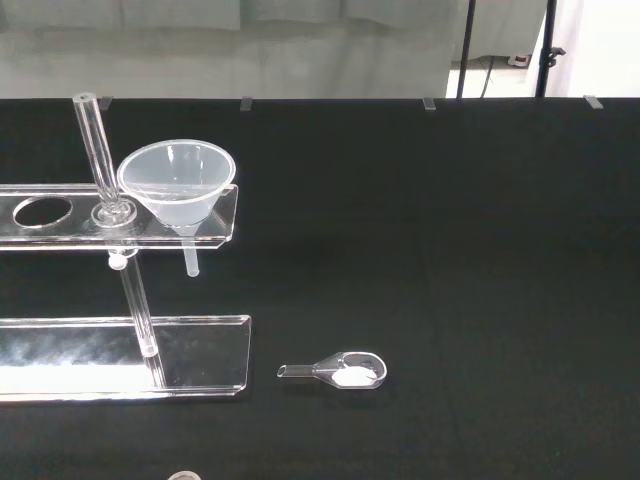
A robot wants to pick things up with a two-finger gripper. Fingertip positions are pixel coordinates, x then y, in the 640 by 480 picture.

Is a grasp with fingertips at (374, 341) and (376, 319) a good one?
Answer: No

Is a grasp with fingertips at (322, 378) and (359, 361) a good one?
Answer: No

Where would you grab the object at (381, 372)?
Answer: [[359, 392], [360, 343]]

